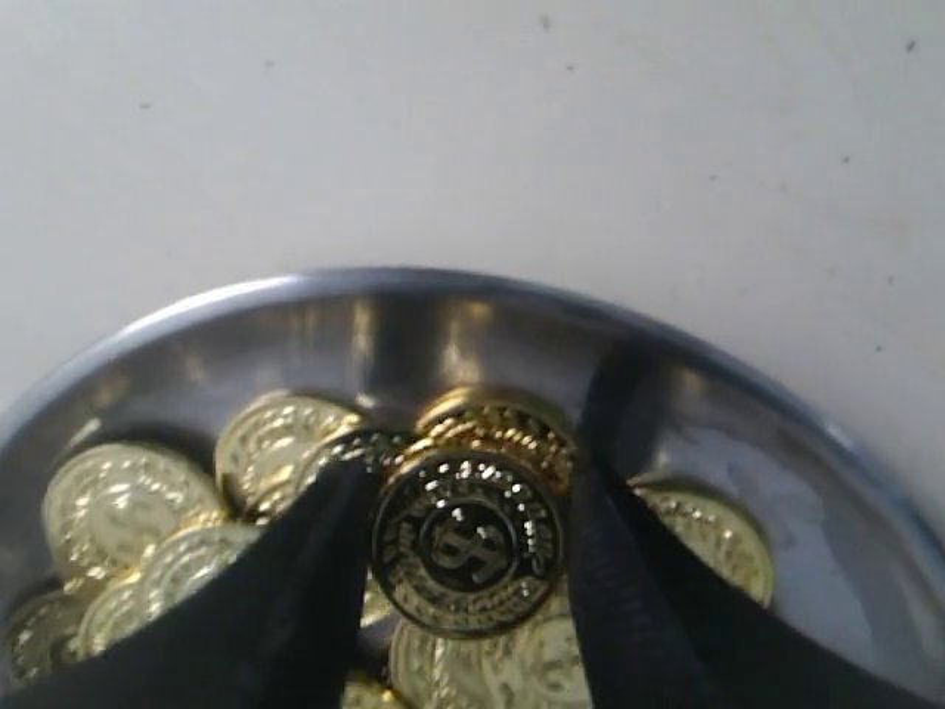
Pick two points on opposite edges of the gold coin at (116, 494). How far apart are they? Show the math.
Actual size ≈ 2.1 cm
Endpoints: (91, 449), (147, 548)
Size in the image = √((147 − 91)² + (548 − 449)²) = 114 px
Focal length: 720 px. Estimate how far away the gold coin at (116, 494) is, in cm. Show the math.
Depth = focal length × actual size / size in the image = 720 × 2.1 / 114 = 13.3 cm
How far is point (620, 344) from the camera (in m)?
0.118
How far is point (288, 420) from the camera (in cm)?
13.1
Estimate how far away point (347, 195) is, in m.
0.125
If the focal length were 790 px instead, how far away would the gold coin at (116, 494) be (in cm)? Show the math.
Depth = focal length × actual size / size in the image = 790 × 2.1 / 114 = 14.6 cm
